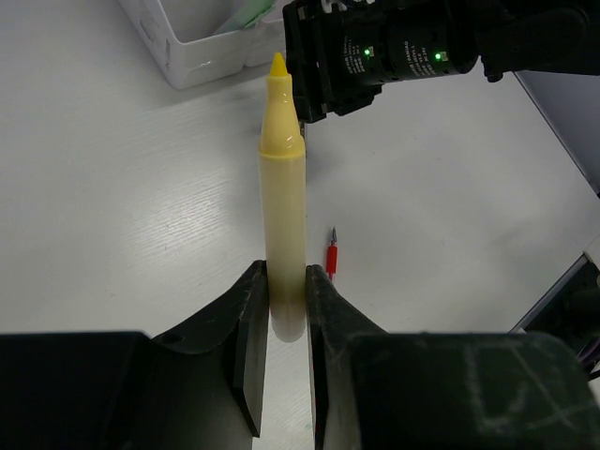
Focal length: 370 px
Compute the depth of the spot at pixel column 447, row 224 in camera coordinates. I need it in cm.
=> 48.6 cm
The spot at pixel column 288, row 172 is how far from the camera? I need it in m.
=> 0.108 m
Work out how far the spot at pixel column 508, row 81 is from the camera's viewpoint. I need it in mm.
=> 646 mm
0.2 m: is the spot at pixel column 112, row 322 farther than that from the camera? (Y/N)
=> Y
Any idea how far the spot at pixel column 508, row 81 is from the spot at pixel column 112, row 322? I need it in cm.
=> 71.4 cm
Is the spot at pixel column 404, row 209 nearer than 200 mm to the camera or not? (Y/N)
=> N
